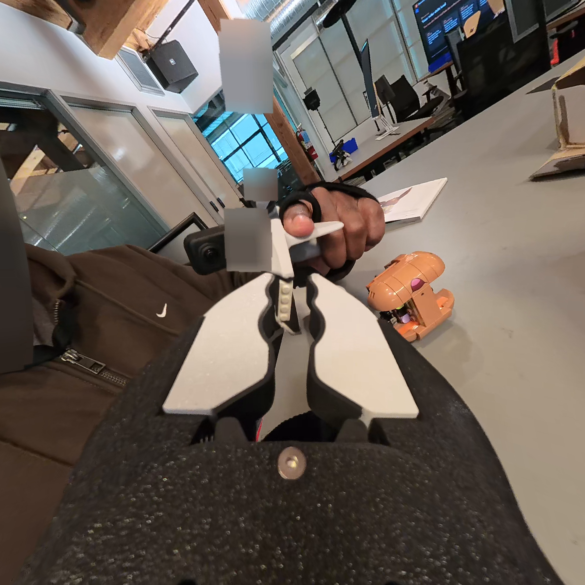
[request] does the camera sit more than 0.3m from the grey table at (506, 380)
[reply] No.
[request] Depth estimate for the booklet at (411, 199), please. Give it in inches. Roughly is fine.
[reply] About 17in.
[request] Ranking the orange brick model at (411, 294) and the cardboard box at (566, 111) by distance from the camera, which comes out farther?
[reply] The cardboard box.
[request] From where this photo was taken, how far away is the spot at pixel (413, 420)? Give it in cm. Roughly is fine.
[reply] About 6cm.
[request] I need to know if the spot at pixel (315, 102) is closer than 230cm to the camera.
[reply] No.
